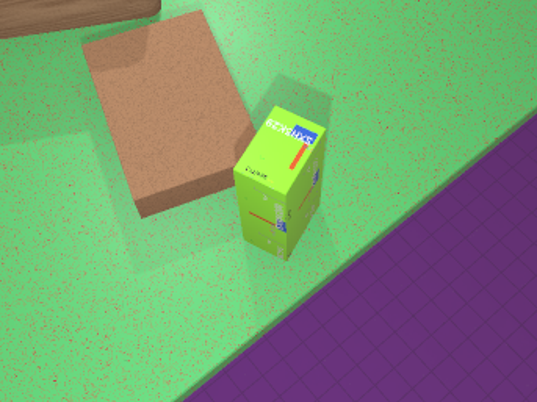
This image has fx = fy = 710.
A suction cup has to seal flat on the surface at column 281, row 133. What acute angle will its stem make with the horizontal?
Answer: 90 deg
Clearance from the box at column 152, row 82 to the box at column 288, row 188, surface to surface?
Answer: 0.020 m
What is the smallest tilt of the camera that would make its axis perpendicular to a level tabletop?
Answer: 26 deg
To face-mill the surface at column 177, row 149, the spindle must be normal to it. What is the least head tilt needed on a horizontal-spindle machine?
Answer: 90 deg
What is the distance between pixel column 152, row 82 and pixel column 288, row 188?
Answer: 0.323 m
